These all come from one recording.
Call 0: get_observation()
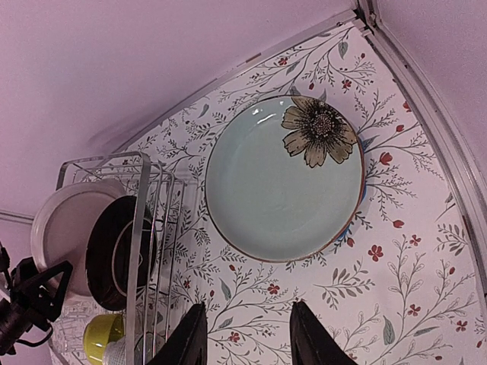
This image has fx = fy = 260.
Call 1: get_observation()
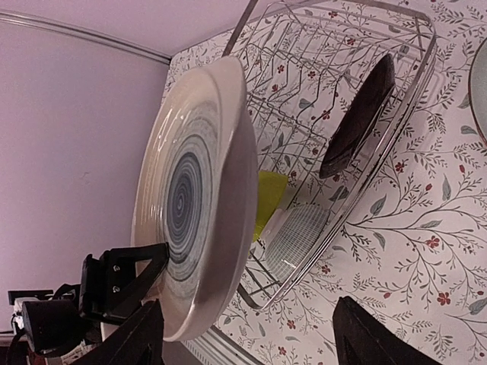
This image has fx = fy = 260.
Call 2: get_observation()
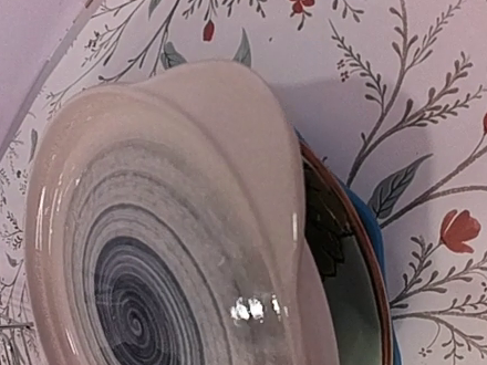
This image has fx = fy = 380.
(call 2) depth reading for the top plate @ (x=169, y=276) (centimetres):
13.1
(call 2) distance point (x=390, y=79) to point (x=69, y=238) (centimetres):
15.8
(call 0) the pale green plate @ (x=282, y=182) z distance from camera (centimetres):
30.1
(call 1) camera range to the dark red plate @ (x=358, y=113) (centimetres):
19.7
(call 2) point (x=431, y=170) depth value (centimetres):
12.3
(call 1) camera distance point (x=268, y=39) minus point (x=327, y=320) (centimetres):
13.9
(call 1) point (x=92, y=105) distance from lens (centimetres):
70.7
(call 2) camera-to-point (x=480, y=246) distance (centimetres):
11.4
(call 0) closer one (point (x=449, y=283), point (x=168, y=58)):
point (x=449, y=283)
